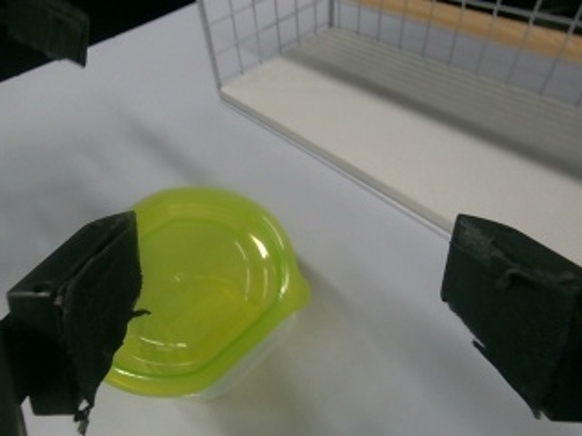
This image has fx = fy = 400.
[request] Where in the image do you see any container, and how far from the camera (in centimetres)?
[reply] (204, 280), 18 centimeters
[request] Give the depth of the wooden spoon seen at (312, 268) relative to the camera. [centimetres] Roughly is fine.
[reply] No wooden spoon in this image
